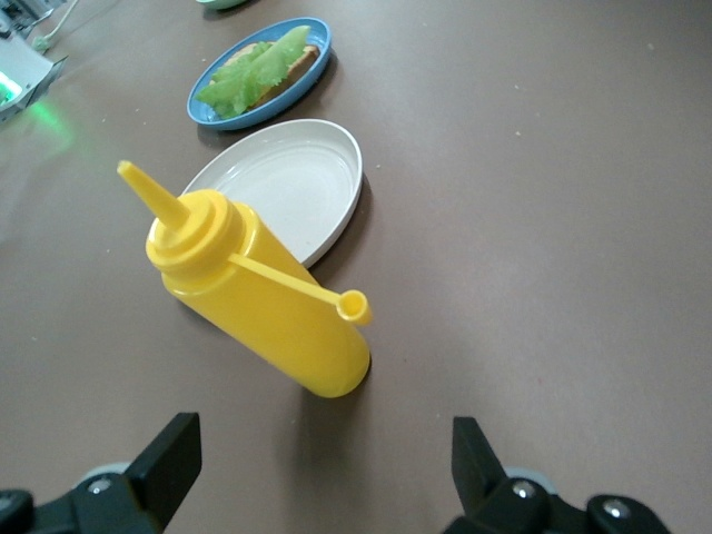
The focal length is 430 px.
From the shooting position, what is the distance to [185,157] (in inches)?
20.28

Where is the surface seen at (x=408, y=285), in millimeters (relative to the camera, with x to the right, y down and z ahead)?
(34, 11, 294)

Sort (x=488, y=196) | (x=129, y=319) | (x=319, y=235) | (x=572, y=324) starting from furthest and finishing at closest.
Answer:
(x=129, y=319) → (x=319, y=235) → (x=488, y=196) → (x=572, y=324)

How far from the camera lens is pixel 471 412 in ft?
0.765

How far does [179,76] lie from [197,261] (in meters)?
0.633

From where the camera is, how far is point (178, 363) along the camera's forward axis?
0.335 meters

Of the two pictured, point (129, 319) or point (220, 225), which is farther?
point (129, 319)

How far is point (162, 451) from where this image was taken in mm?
123

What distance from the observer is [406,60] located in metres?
0.448

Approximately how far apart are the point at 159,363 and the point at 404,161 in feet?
0.849

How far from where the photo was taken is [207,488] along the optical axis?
267mm

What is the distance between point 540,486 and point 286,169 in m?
0.356

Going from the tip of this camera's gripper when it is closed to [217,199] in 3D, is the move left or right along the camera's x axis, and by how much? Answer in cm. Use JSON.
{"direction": "left", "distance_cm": 4.3}

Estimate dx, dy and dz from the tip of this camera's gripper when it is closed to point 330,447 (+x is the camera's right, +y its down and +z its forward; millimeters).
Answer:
(-6, 45, 88)

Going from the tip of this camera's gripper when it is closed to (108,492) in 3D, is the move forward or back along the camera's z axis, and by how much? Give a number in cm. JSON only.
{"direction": "back", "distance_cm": 6.0}

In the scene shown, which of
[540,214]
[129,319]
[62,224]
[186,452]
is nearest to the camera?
[186,452]

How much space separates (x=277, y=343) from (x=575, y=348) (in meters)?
0.158

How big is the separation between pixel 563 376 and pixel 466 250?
0.332ft

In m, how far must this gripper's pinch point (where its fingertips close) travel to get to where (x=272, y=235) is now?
0.079

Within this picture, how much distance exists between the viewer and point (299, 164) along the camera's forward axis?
0.404 meters

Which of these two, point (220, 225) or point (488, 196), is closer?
point (220, 225)

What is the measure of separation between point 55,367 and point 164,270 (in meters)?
0.322

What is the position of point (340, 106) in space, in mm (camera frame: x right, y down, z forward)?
(-19, -170, 449)

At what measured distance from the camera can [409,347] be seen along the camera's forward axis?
26.8 cm

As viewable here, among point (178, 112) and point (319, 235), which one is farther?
point (178, 112)

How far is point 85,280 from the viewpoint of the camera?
45.1 centimetres

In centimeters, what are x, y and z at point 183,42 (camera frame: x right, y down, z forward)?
(-30.8, -39.7, 74.9)
